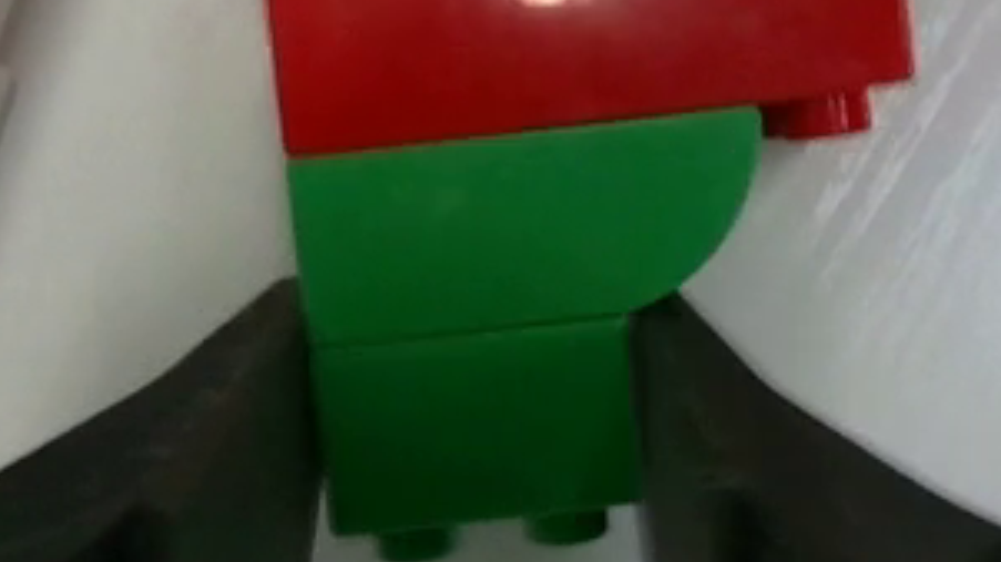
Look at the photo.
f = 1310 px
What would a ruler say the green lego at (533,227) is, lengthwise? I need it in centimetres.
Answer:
4.5 centimetres
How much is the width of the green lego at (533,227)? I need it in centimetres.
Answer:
1.9 centimetres
